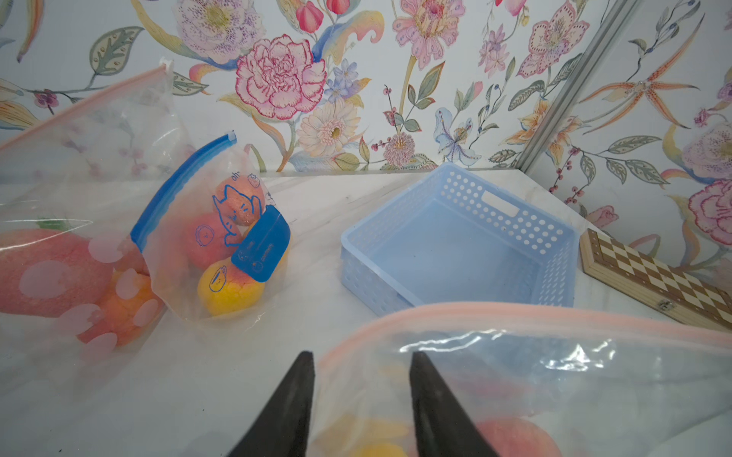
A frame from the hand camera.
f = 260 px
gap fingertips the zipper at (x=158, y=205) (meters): 0.189
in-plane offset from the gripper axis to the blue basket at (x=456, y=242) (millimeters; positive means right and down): [+169, +151]
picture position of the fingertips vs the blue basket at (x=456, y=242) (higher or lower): lower
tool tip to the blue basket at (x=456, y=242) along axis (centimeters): 33.7
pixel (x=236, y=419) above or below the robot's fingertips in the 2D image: below
